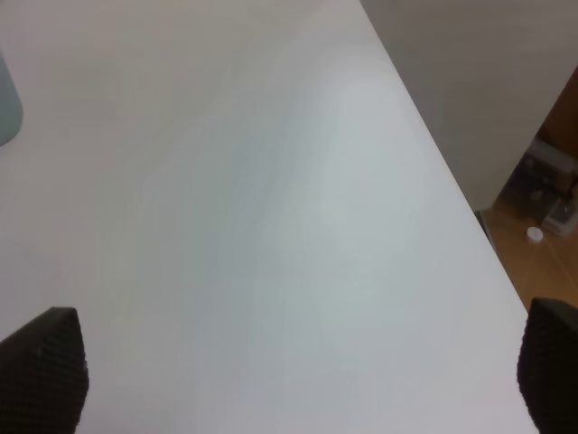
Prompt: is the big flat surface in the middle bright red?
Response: no, the big flat surface is white or pale grey.

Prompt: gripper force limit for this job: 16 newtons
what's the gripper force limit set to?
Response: the gripper force limit is 16 newtons.

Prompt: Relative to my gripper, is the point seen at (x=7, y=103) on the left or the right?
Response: left

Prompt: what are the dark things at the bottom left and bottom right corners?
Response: the gripper's fingers

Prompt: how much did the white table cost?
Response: can't tell from a photo

